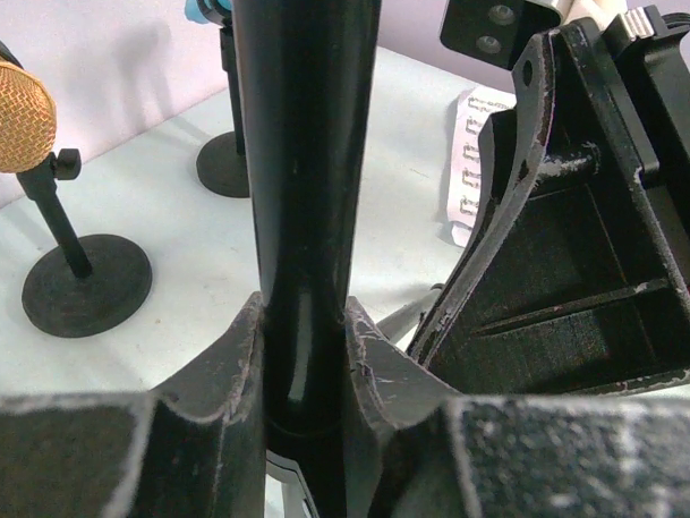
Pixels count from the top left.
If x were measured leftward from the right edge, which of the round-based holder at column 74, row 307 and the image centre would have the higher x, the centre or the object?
the object

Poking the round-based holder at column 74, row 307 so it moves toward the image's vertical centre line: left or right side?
left

